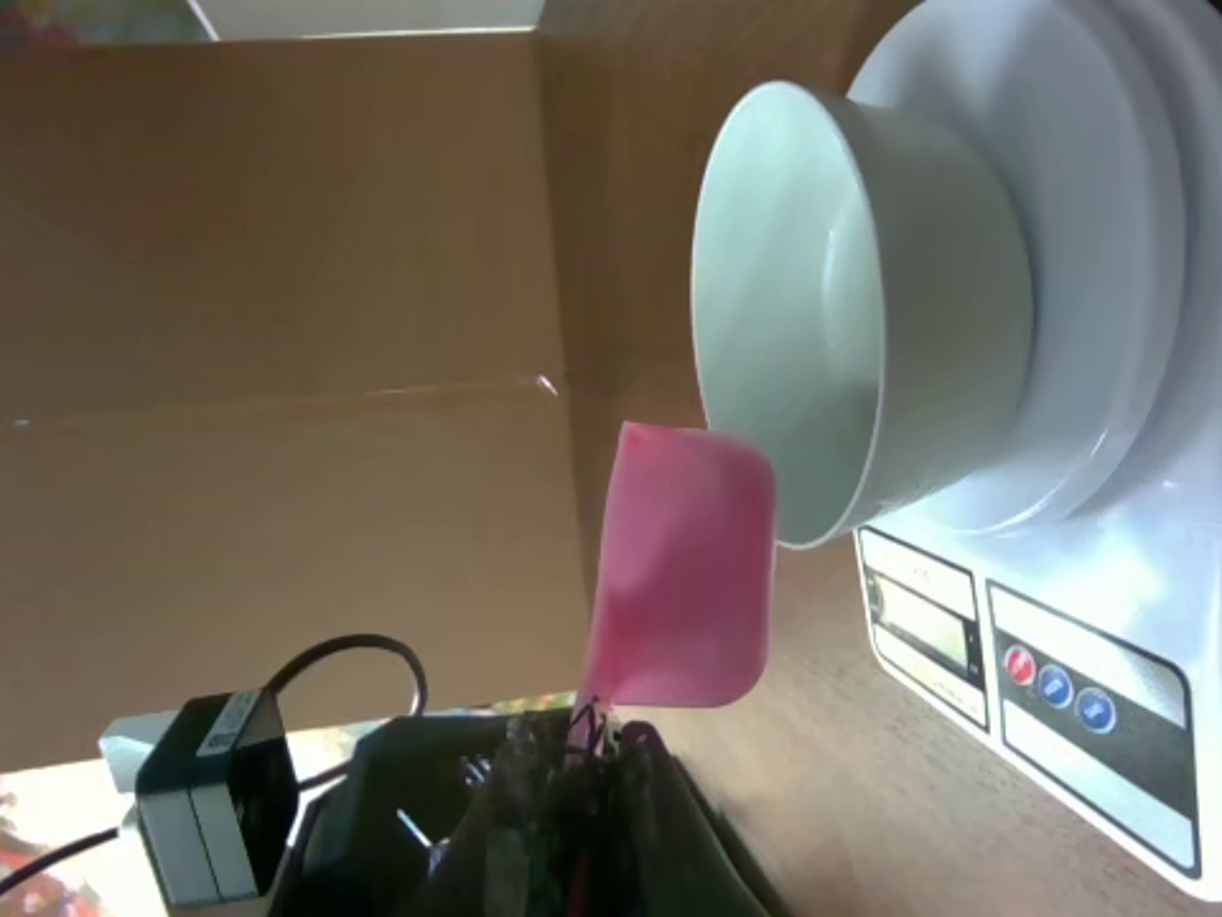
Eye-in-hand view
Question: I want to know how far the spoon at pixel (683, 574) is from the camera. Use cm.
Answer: 11.0 cm

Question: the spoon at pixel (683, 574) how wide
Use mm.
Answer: 23 mm

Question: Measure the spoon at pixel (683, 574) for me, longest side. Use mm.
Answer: 39 mm

